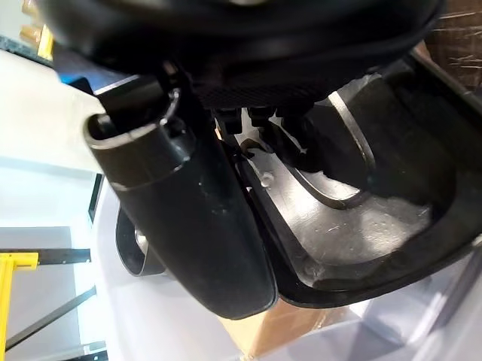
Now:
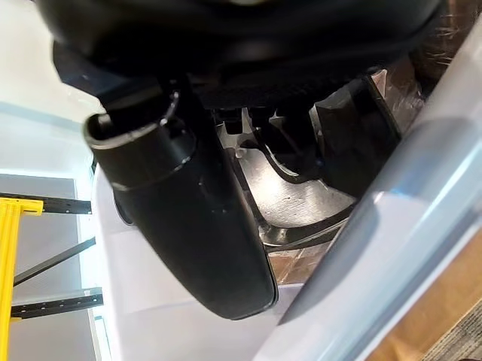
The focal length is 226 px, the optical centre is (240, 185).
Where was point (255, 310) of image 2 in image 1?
on the gripper
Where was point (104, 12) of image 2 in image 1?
on the gripper
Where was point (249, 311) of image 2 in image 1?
on the gripper
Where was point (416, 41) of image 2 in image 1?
on the gripper
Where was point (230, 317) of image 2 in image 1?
on the gripper
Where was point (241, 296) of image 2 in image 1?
on the gripper
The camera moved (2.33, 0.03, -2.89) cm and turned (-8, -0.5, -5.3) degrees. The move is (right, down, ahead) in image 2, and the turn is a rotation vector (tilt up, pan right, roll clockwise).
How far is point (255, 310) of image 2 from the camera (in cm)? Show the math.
Match in image 1: it moves with the camera, so can't triangulate
Depth by eye ≈ 9.3 cm
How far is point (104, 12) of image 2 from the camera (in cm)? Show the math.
Match in image 1: it moves with the camera, so can't triangulate
Depth by eye ≈ 4.0 cm
